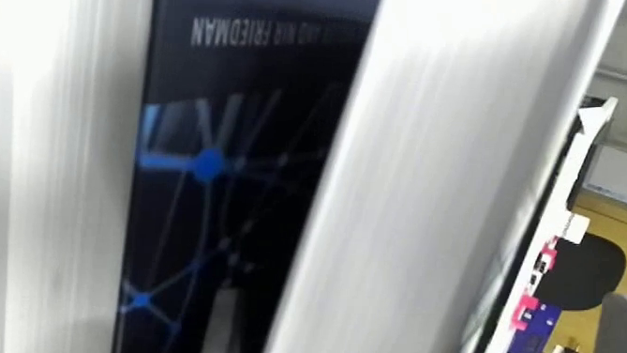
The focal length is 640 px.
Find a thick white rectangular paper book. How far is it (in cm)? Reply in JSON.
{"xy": [491, 27], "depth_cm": 12.2}
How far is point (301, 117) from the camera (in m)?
0.17
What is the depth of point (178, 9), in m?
0.12
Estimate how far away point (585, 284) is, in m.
2.85
